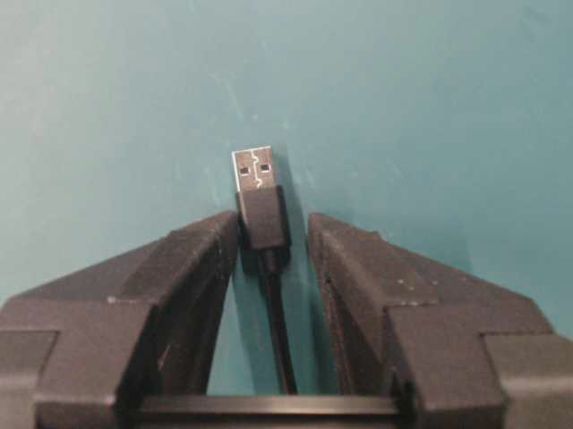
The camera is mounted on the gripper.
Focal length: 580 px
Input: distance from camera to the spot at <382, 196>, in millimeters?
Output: 163 mm
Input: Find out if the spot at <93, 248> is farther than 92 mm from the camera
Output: yes
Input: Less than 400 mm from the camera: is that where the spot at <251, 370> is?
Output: yes
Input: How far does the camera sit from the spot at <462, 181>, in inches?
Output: 6.3 in
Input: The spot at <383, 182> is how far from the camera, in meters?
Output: 0.163 m
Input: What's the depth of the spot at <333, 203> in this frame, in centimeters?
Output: 16.4 cm
